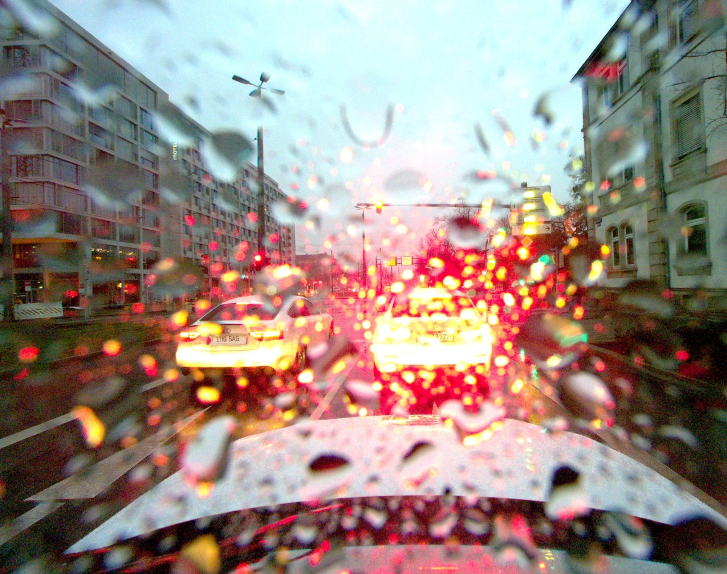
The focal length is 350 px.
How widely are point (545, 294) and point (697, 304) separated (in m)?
24.2

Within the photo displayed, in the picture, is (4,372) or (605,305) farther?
(605,305)

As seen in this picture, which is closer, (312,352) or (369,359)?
(369,359)

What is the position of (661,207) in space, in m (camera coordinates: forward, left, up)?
(11.86, -11.14, 2.93)

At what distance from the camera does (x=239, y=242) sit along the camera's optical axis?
83213 millimetres

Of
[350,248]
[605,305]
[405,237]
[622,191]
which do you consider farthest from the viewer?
[405,237]

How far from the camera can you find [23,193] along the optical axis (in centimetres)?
4488

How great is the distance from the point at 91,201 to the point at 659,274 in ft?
197

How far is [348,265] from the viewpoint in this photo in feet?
163

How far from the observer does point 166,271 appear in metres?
62.8

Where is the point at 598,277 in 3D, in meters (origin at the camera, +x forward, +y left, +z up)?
(16.46, -11.90, 0.50)

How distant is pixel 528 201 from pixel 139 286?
58493 mm

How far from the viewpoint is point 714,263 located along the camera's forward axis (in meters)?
9.86

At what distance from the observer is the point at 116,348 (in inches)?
367

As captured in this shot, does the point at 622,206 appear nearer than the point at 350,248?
Yes

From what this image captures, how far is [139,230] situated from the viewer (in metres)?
57.5

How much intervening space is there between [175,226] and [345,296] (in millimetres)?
35751

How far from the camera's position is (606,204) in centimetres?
1545

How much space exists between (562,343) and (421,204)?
618 cm

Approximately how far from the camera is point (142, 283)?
2287 inches

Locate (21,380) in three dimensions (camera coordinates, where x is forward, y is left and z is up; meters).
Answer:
(6.92, 5.87, -1.60)

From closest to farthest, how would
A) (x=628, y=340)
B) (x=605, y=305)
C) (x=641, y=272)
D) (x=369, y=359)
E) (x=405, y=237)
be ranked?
(x=369, y=359) → (x=628, y=340) → (x=641, y=272) → (x=605, y=305) → (x=405, y=237)

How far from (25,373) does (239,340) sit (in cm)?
476
